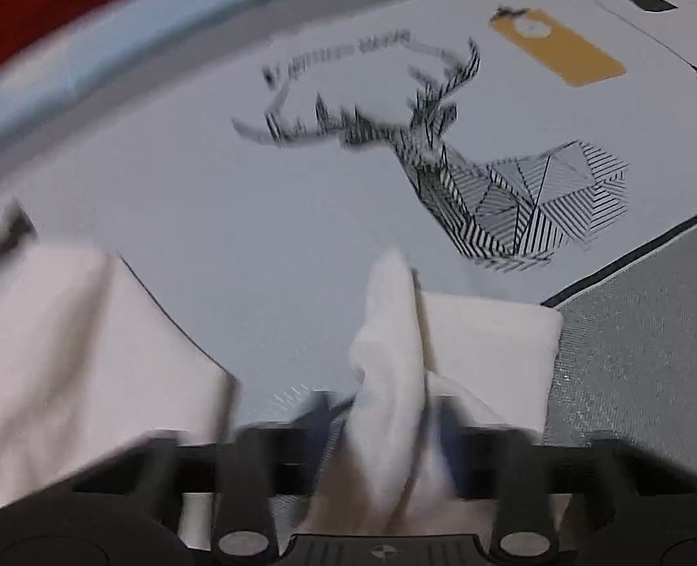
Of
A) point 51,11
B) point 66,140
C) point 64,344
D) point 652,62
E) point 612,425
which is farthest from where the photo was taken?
point 51,11

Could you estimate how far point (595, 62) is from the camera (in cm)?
29.8

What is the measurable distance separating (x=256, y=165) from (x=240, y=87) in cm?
10.2

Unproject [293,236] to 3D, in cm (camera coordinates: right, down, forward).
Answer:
(-2.9, -2.4, 25.2)

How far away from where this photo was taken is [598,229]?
0.724ft

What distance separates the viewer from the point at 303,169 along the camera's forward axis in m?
0.28

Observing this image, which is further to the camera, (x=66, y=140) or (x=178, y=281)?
(x=66, y=140)

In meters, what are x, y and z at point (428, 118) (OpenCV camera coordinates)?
(0.049, -0.104, 0.286)

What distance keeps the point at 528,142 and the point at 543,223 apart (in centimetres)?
6.3

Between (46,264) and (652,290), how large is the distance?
0.36 m

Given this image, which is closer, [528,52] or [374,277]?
[374,277]

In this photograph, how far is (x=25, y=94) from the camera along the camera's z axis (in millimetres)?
430

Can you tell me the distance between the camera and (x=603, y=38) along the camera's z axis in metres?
0.32

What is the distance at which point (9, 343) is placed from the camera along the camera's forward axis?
0.816 feet

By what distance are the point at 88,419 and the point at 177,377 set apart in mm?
57

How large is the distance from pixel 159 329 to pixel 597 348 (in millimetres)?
214

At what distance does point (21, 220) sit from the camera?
1.058 feet

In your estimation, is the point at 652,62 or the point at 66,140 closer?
the point at 652,62

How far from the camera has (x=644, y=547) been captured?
0.05 m

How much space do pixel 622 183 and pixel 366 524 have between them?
0.727 feet

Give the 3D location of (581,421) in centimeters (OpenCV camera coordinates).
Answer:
(9.4, 5.7, 17.3)

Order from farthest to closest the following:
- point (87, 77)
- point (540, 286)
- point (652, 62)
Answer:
point (87, 77)
point (652, 62)
point (540, 286)

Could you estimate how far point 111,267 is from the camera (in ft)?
0.88
